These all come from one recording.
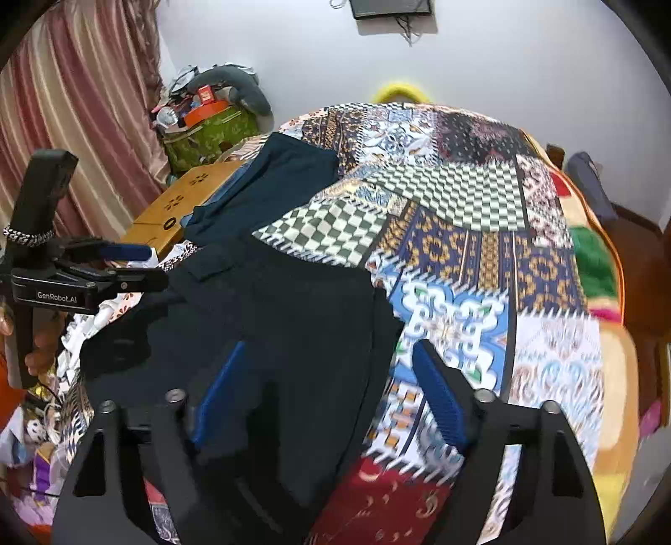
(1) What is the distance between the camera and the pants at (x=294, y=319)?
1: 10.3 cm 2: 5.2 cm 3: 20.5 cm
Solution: 3
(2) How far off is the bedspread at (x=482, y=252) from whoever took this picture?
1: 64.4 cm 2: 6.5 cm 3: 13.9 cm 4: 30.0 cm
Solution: 4
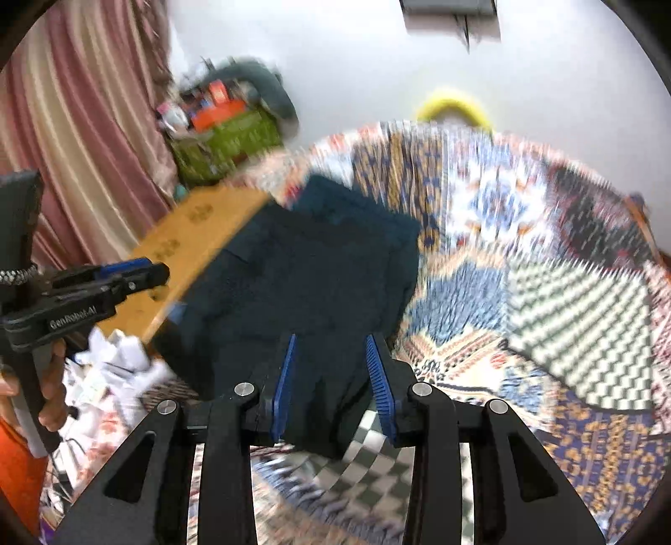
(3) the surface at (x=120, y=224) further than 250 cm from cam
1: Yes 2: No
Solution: 2
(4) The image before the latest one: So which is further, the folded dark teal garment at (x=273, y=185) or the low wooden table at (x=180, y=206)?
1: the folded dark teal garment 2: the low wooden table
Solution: 2
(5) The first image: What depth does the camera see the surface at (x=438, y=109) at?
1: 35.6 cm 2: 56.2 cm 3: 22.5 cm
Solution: 2
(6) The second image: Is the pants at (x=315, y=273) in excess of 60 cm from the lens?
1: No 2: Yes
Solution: 1
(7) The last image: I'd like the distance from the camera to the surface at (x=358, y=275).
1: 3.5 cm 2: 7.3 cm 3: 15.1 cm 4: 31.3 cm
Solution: 4
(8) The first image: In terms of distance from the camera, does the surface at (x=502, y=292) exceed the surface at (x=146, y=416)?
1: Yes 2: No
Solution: 1
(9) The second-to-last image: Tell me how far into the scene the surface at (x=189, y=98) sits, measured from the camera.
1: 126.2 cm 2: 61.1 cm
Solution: 1
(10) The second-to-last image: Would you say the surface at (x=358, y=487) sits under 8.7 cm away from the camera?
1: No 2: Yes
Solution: 1
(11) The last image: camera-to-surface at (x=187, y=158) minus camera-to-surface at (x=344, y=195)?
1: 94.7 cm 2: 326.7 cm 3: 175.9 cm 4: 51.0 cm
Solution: 1
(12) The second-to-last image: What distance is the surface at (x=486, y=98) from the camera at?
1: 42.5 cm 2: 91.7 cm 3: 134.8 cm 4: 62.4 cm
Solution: 2
